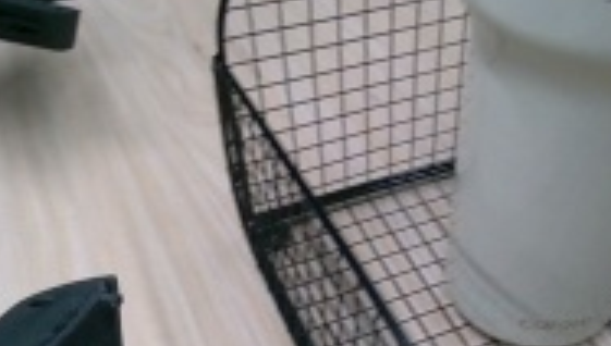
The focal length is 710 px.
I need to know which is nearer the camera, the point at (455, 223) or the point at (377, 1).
the point at (455, 223)
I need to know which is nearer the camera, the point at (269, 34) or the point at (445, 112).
the point at (445, 112)
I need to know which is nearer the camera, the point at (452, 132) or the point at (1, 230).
the point at (1, 230)
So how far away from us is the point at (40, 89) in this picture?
47.6 centimetres
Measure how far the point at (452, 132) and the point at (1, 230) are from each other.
25.7 centimetres
